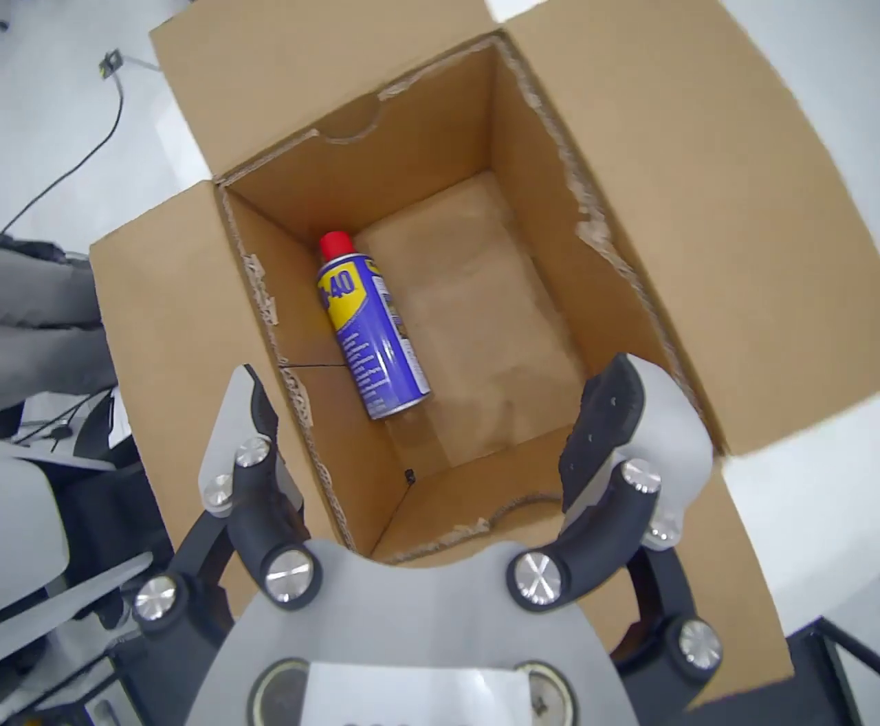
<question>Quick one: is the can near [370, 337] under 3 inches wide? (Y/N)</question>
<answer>Y</answer>
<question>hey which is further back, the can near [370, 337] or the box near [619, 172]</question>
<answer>The can</answer>
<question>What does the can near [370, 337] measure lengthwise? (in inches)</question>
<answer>7.8 inches</answer>
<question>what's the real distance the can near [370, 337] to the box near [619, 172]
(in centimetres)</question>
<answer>22.9 centimetres</answer>
